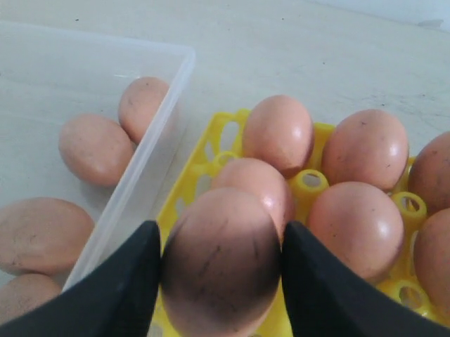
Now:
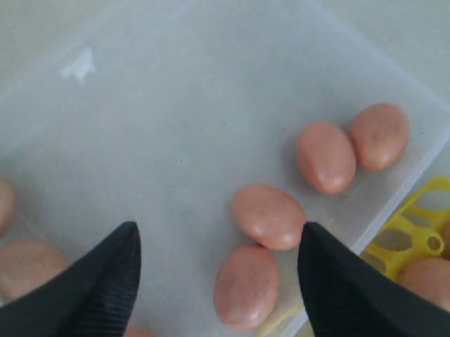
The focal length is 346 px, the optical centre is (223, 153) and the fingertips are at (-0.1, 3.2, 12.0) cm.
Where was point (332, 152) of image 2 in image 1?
[95, 136]
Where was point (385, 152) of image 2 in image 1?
[147, 109]
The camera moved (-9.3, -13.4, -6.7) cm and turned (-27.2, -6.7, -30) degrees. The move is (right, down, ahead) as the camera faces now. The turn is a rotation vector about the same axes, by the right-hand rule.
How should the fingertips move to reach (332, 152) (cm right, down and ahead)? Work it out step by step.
Match in image 1: (95, 136)
Lens distortion: small
Without the rotation = (95, 136) rotated by (27.2, 6.7, 30) degrees = (195, -101)
Parallax in y = -101 - 152 = -253 px
Pixels from centre = -101 - 153 = -254 px
Depth = (focal length * move down - pixels from centre * move ahead) / parallax = (346 * (-13.4) - (-254) * (-6.7)) / (-253) = (-4636.4 - 1701.8) / (-253) = -6338.2 / (-253) = 25.1 cm
Right of the camera = (x - centre x) * depth / focal length = (332 - 223) * 25.1 / 346 = 7.9 cm
Down from the camera = (y - centre y) * depth / focal length = (152 - 153) * 25.1 / 346 = -0.1 cm
Offset = (right, down, depth) - fingertips = (7.9, -0.1, 25.1) - (-0.1, 3.2, 12.0) = (8.0, -3.3, 13.1) cm
Between the fingers? no
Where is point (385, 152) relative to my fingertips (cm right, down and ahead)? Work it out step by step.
Match in image 1: (147, 109)
Lens distortion: small
Without the rotation = (147, 109) rotated by (27.2, 6.7, 30) degrees = (263, -105)
Parallax in y = -105 - 152 = -257 px
Pixels from centre = -105 - 153 = -258 px
Depth = (focal length * move down - pixels from centre * move ahead) / parallax = (346 * (-13.4) - (-258) * (-6.7)) / (-257) = (-4636.4 - 1728.6) / (-257) = -6365 / (-257) = 24.8 cm
Right of the camera = (x - centre x) * depth / focal length = (385 - 223) * 24.8 / 346 = 11.6 cm
Down from the camera = (y - centre y) * depth / focal length = (152 - 153) * 24.8 / 346 = -0.1 cm
Offset = (right, down, depth) - fingertips = (11.6, -0.1, 24.8) - (-0.1, 3.2, 12.0) = (11.7, -3.3, 12.8) cm
Between the fingers? no
